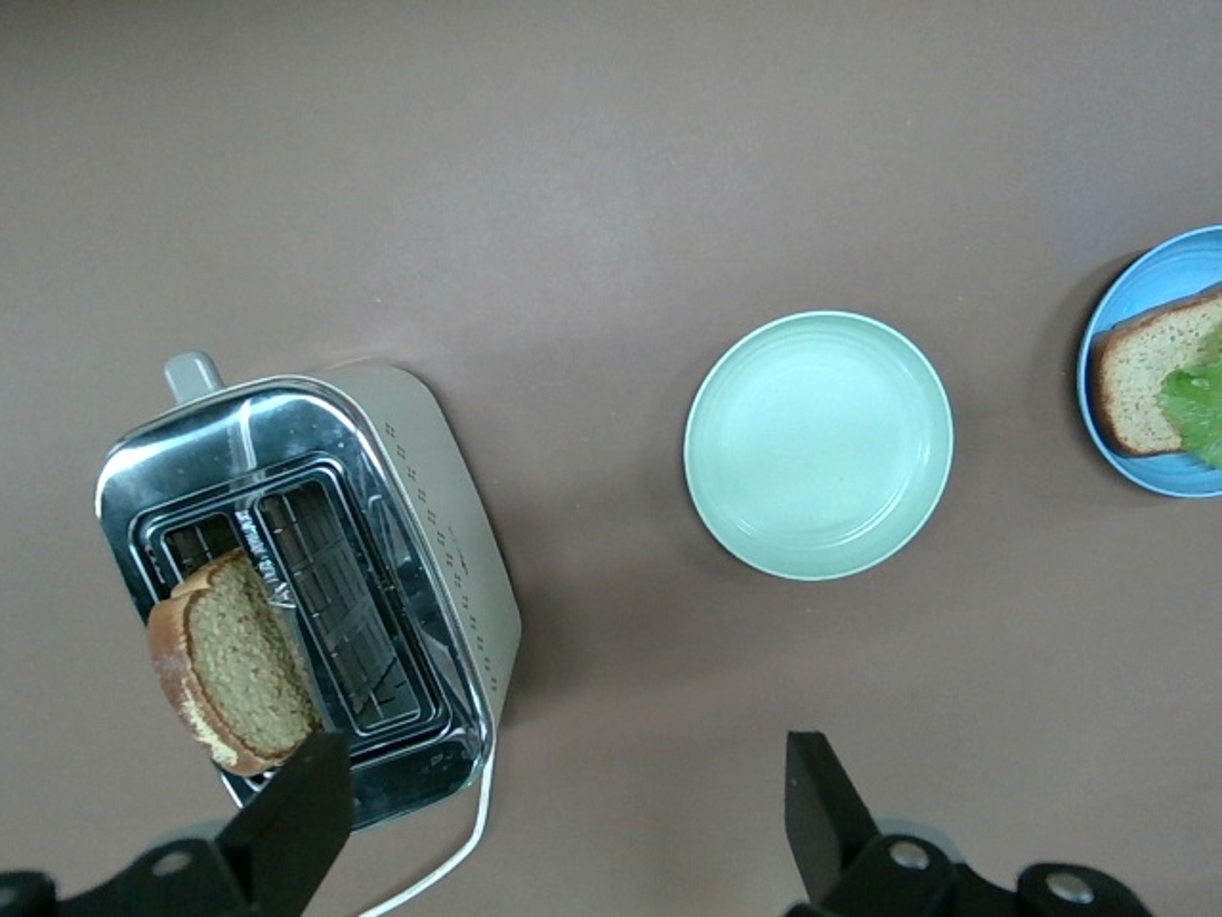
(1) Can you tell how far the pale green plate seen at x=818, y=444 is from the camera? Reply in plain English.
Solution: Roughly 0.555 metres.
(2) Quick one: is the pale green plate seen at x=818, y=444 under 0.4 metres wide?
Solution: yes
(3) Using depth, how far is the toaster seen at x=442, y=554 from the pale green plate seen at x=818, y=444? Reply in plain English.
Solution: Somewhere around 0.296 metres.
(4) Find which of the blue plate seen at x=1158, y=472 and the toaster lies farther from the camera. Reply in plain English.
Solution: I'd go with the blue plate.
